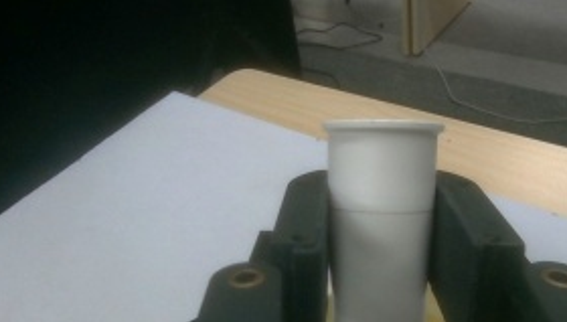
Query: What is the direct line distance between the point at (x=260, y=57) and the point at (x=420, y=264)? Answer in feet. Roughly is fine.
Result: 5 ft
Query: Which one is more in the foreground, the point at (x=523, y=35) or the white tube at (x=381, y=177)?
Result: The white tube at (x=381, y=177)
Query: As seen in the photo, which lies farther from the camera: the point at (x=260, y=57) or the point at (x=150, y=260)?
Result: The point at (x=260, y=57)
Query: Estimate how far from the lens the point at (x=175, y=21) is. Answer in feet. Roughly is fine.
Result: 4 ft
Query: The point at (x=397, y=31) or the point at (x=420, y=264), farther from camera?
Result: The point at (x=397, y=31)
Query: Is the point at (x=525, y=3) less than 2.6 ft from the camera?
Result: No
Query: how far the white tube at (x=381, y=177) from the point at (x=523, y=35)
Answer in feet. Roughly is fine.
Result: 7 ft
